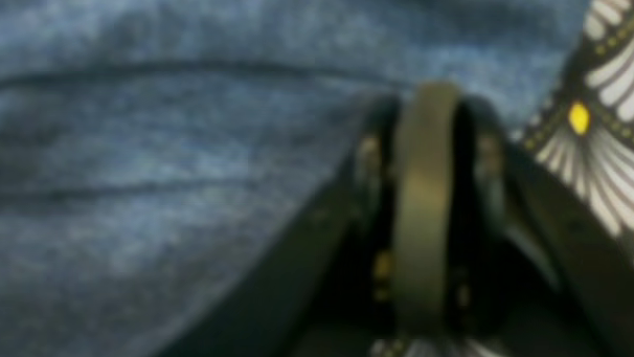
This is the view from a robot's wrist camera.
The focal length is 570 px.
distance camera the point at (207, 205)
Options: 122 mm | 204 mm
122 mm
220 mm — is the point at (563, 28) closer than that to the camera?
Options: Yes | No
Yes
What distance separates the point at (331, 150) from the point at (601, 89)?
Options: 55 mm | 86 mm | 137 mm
55 mm
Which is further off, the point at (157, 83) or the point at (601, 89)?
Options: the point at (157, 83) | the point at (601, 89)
the point at (157, 83)
